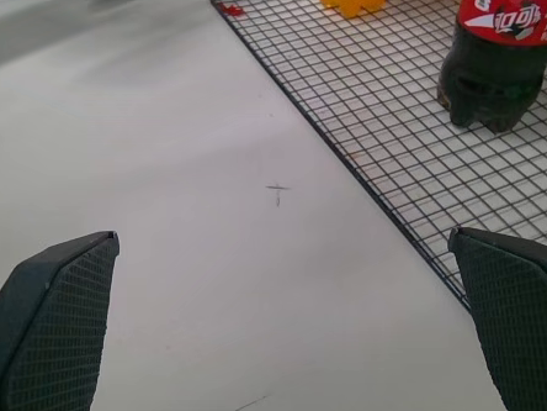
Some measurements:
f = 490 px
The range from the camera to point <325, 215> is 279mm.
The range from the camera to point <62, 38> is 401mm.
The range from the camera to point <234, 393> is 208mm.
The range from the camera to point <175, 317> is 231mm.
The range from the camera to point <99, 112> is 336mm.
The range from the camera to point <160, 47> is 392mm.
